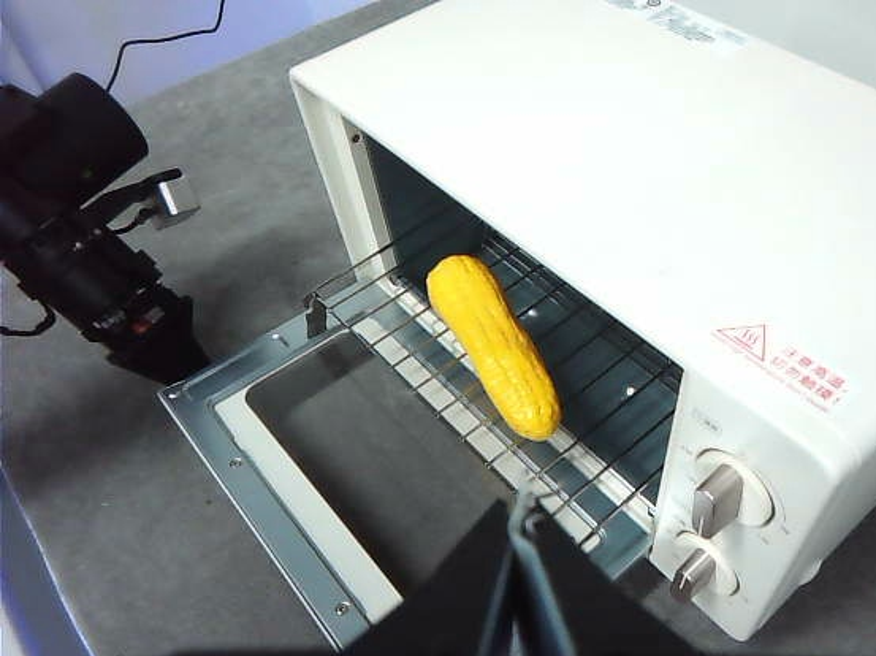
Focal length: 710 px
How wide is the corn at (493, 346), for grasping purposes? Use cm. approx. 3.4 cm
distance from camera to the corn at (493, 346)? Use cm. approx. 39.2 cm
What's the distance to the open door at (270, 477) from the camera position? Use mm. approx. 471 mm
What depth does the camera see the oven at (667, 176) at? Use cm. approx. 33.1 cm
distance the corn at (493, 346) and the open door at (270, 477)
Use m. approx. 0.188 m
